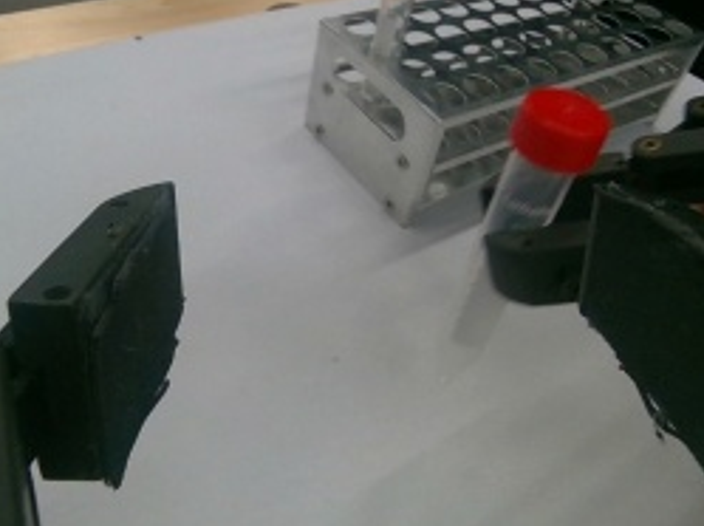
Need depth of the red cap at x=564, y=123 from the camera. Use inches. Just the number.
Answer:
5.4
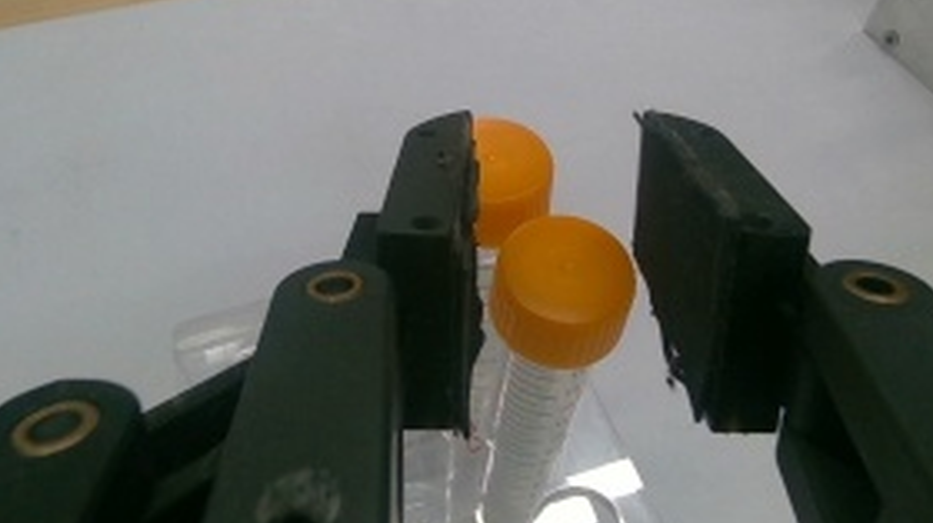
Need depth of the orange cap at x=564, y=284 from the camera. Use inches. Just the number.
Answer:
3.5
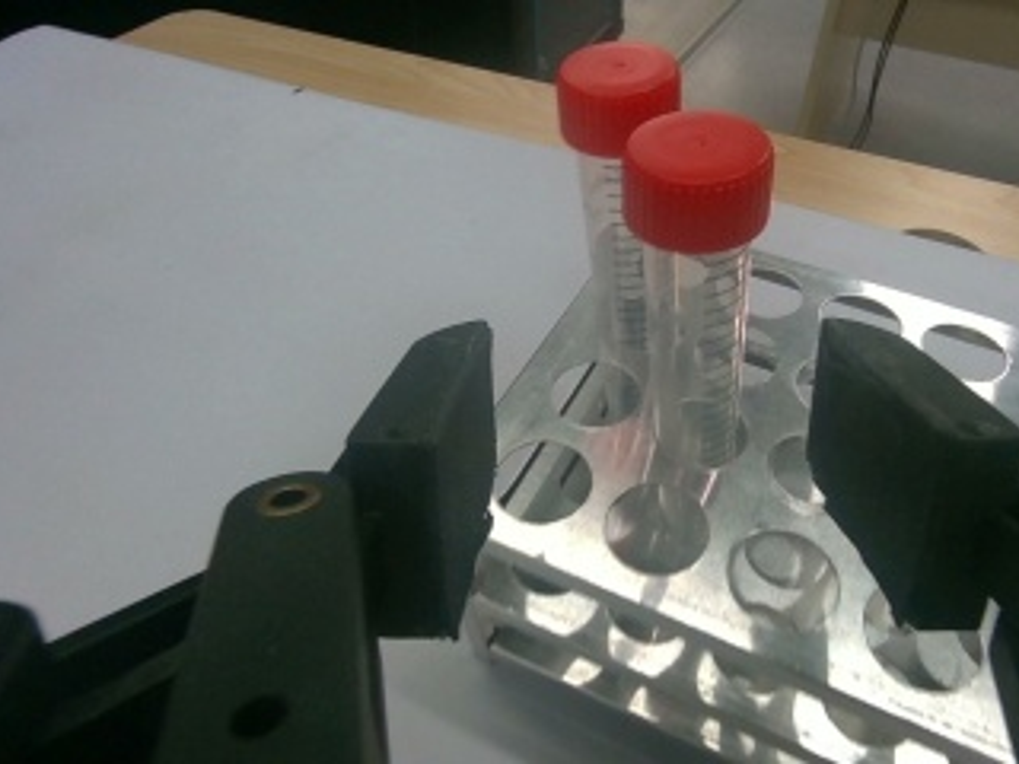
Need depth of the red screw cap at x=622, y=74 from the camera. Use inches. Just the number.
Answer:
4.4
